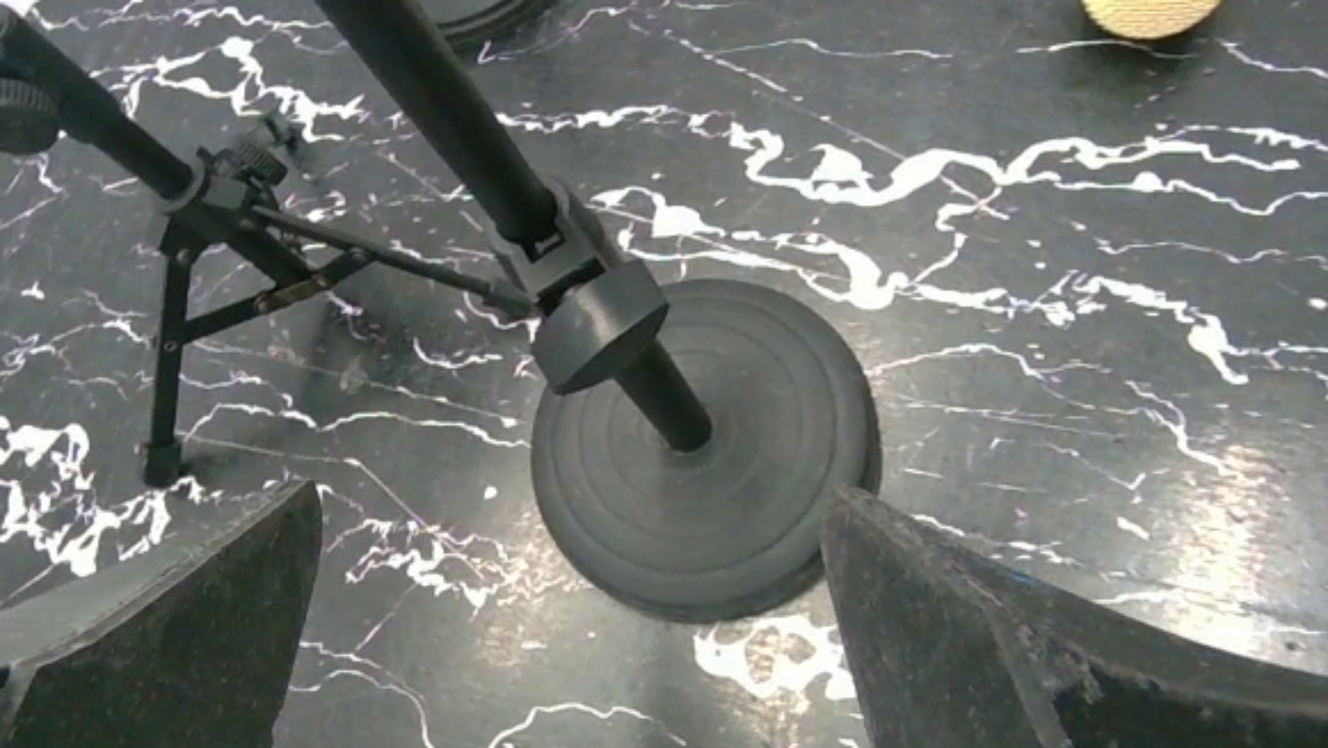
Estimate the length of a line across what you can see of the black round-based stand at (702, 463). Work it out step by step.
Physical span ≈ 11.2 cm
Endpoints: (581, 570), (841, 343)
Span in pixels = √((841 - 581)² + (570 - 343)²) = 345 px
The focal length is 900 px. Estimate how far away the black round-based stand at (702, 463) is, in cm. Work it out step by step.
Depth = focal length · physical span / span in pixels = 900 · 11.2 / 345 = 29.2 cm
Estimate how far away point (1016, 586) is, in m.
0.099
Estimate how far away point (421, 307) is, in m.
0.363
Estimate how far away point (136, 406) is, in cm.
39.5
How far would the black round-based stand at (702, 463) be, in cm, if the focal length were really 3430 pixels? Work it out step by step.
Depth = focal length · physical span / span in pixels = 3430 · 11.2 / 345 = 111.4 cm
